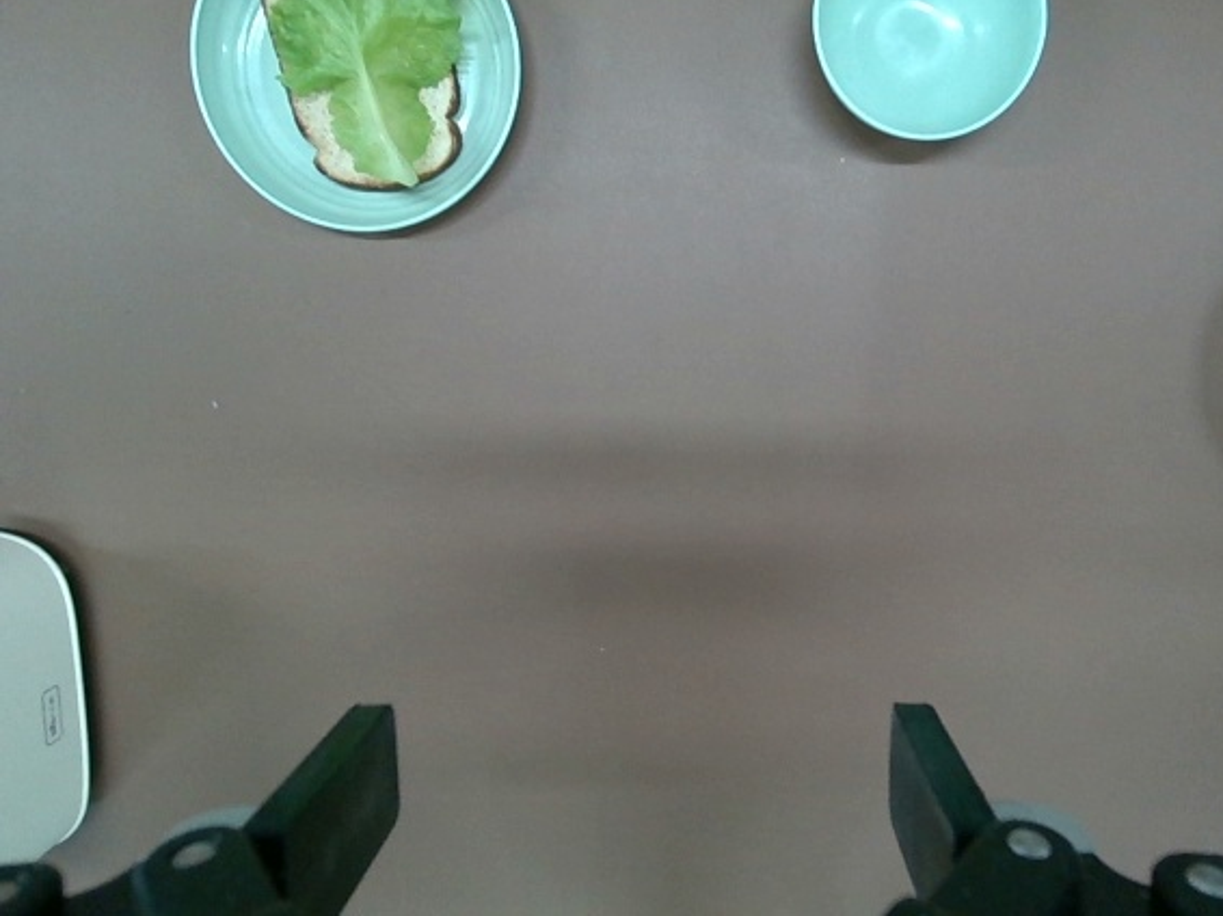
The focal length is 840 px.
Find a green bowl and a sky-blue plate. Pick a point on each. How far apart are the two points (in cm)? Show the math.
Green bowl: at (930, 7), depth ≈ 51.0 cm
Sky-blue plate: at (243, 100), depth ≈ 52.0 cm
Offset in the image plane ≈ 43.0 cm
Depth offset = 52.0 - 51.0 = 1.0 cm
Distance = √(offset in the image plane² + depth offset²) = √(43.0² + 1.0²) = 43.0 cm
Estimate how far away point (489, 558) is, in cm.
57.6
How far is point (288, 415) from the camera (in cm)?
56.1
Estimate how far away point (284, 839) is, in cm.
11.4
